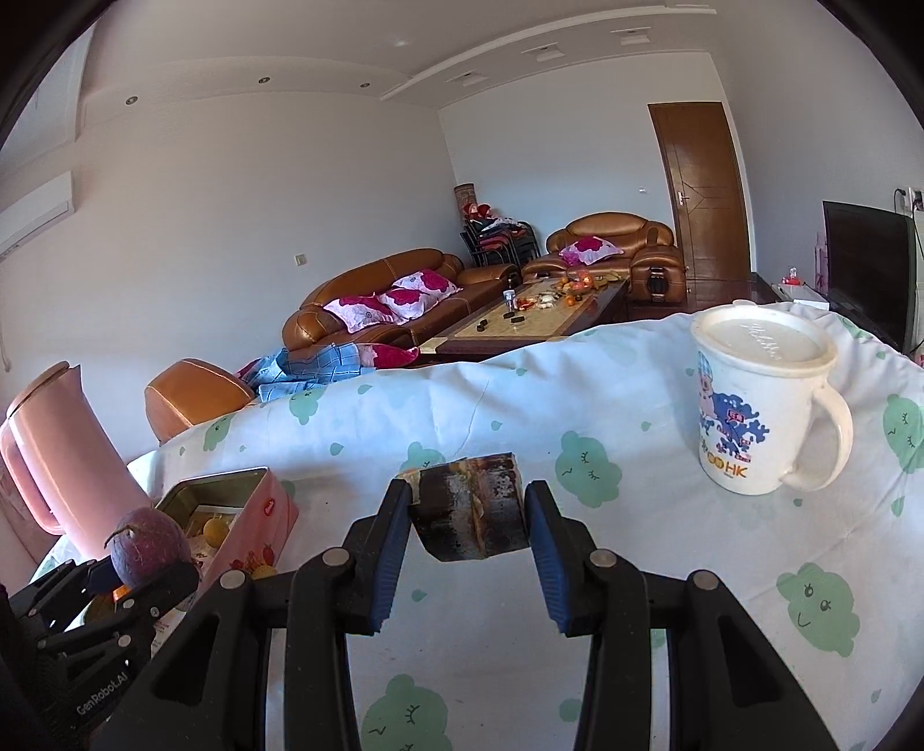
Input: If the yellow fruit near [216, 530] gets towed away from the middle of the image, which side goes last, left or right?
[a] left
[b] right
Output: b
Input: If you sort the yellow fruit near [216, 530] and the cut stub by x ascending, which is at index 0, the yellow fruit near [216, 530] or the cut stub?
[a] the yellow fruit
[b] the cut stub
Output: a
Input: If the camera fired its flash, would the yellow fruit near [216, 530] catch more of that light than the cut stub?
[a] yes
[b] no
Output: b
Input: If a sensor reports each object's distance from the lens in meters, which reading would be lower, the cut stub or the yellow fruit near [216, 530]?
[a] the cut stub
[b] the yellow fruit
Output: a
